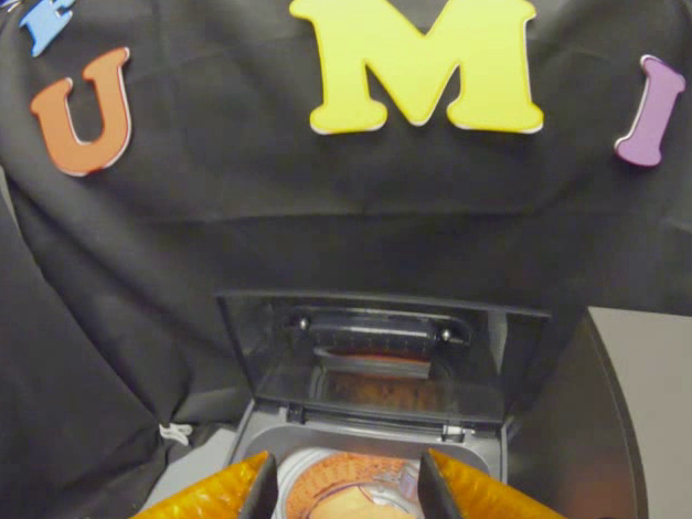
Query: Using depth, how far is point (317, 391) from point (582, 129)?
Result: That's roughly 644 millimeters.
Query: Checking: how far is point (132, 310) from my camera right now?
Result: Point (132, 310) sits about 841 millimeters away.
Query: Can you tell how far point (582, 129) is from the camera?
Result: Approximately 469 millimeters.
Query: Work out which of point (468, 175) and point (391, 239) is closer to the camera.
Result: It's point (468, 175).
Query: Which is the far one, point (195, 93) or point (131, 292)?
Result: It would be point (131, 292).
